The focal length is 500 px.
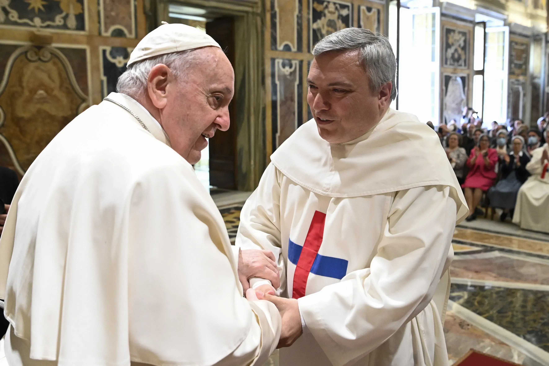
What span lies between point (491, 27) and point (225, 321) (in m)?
18.7

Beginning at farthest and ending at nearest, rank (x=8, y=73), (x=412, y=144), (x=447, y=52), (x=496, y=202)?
1. (x=447, y=52)
2. (x=496, y=202)
3. (x=8, y=73)
4. (x=412, y=144)

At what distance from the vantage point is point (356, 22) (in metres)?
10.7

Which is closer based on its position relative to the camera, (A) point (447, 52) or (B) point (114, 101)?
(B) point (114, 101)

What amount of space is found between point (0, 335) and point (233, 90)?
1.51m

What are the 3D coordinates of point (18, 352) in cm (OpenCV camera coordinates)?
(-66, 44, 130)

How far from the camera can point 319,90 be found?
6.01 ft

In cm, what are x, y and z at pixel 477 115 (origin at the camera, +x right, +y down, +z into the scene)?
(601, -200, 1481)

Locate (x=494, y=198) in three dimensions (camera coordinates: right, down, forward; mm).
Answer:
(3337, 238, 7562)

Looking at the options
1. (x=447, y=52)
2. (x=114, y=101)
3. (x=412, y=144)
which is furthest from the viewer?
(x=447, y=52)

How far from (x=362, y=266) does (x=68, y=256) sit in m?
1.05

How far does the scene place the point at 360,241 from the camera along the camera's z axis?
179 centimetres

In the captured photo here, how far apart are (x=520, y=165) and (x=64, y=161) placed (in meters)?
7.81

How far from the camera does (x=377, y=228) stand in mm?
1779

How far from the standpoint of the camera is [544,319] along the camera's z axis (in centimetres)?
396

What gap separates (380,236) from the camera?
5.84 ft

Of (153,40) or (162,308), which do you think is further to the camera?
(153,40)

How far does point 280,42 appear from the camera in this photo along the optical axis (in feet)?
30.8

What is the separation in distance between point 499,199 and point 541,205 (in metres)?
0.66

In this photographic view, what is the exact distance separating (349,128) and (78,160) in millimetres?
1029

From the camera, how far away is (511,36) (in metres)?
17.8

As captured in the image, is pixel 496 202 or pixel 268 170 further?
pixel 496 202

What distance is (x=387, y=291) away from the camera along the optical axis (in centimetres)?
161
